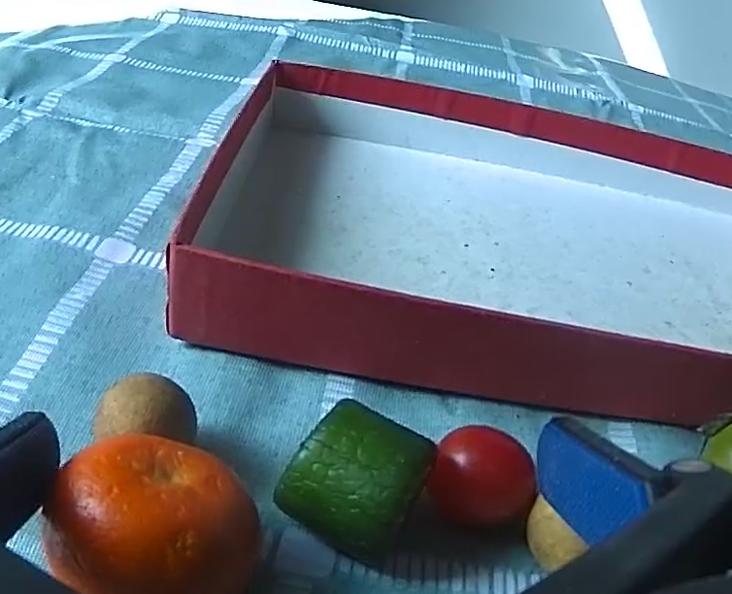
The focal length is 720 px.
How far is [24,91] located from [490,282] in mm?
269

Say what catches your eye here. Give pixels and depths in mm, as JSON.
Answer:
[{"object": "green cut chunk", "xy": [353, 489], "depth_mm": 152}, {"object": "brown round fruit", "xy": [146, 407], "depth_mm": 159}, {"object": "mandarin", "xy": [152, 521], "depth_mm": 121}, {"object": "red cherry tomato", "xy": [480, 475], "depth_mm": 169}]

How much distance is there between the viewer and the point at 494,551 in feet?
0.560

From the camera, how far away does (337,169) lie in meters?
0.326

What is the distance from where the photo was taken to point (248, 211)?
11.01 inches

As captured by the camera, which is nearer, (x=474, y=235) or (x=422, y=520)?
(x=422, y=520)

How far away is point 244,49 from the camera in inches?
18.43

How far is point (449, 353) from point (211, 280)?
0.070 metres

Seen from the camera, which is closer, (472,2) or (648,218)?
(648,218)

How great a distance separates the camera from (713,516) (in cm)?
8.5

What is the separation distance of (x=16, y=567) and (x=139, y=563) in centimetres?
5.1

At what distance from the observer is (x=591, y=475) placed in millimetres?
121

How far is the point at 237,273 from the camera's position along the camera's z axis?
0.634 ft

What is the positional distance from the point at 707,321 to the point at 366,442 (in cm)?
18.8

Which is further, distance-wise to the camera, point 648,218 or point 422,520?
point 648,218

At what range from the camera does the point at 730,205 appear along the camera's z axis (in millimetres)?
369

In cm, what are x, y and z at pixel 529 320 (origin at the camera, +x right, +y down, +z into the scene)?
(4.5, 0.7, 19.4)

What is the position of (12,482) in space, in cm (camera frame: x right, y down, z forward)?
(-6.0, 3.3, 11.2)
